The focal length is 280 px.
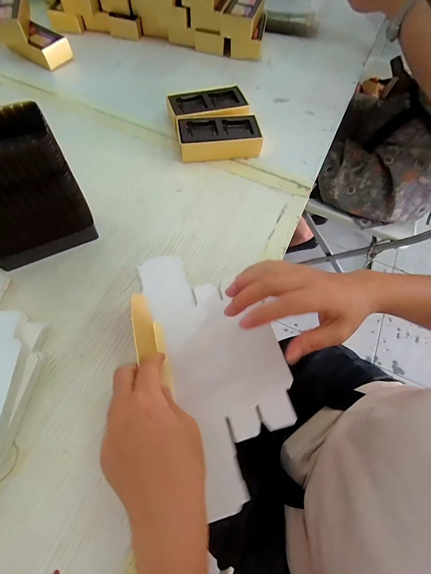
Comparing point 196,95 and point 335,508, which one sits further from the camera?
point 196,95

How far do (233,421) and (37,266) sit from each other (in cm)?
27.4

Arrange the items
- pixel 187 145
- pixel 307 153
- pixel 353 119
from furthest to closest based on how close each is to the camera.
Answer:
pixel 353 119, pixel 307 153, pixel 187 145

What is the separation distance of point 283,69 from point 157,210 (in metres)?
0.391

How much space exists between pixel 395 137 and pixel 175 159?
22.99 inches

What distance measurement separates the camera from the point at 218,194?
0.379 m

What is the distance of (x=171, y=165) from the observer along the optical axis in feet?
1.301

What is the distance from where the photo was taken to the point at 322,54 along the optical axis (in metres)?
0.560

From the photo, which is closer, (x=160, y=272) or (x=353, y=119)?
(x=160, y=272)

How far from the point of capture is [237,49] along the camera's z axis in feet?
1.671

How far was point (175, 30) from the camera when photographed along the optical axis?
0.507 meters

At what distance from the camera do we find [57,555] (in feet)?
0.703

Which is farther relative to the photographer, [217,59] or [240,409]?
[217,59]

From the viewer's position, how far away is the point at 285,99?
18.87 inches

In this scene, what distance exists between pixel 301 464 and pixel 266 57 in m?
0.669

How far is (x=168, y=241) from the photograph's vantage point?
342 millimetres

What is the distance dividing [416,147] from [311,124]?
350mm

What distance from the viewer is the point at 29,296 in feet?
0.993

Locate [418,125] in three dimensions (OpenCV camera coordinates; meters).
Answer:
(0.459, -0.367, 0.628)

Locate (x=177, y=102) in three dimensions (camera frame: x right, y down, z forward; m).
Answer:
(-0.057, -0.277, 0.416)

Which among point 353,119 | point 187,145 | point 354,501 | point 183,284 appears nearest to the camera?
point 354,501

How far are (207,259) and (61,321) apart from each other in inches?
6.78

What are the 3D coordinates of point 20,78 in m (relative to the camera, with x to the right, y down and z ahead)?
(-0.328, -0.352, 0.468)
